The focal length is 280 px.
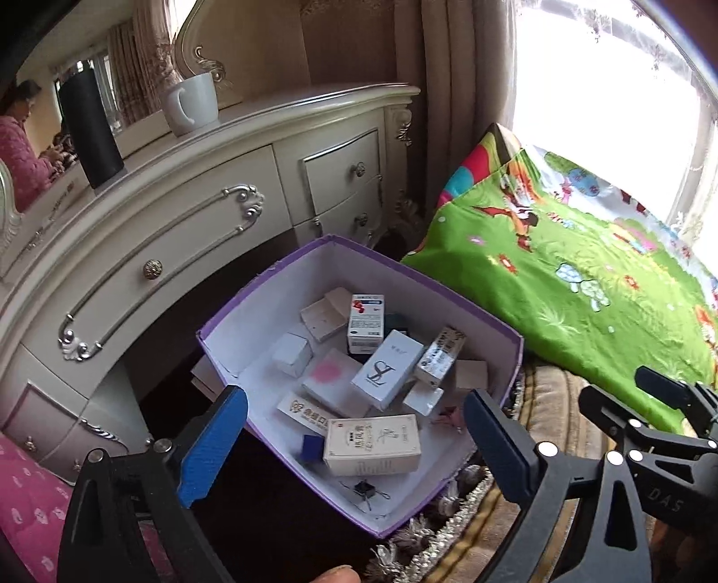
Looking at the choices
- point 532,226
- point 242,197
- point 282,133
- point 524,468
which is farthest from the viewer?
point 532,226

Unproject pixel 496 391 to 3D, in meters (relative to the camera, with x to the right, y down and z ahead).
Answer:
(0.158, 0.091, 0.269)

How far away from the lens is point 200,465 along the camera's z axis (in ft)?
0.21

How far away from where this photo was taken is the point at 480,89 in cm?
38.6

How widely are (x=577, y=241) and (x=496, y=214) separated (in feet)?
0.59

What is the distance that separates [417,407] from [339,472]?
0.368ft

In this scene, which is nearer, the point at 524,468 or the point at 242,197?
the point at 524,468

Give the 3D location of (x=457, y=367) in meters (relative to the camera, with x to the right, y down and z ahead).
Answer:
(0.127, 0.071, 0.321)

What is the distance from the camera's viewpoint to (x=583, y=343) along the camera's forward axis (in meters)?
0.24

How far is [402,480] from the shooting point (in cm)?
27.1

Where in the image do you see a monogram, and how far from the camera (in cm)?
(384, 368), 29.4 cm

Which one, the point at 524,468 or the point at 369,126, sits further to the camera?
the point at 369,126

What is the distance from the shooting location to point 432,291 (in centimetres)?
32.0

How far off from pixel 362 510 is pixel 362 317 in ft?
0.75

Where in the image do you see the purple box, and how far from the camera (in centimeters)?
(511, 354), 26.6 centimeters

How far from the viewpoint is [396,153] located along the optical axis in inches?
21.07

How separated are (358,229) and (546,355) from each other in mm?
424

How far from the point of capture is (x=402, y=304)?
38.2 centimetres

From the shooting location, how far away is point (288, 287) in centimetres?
38.7
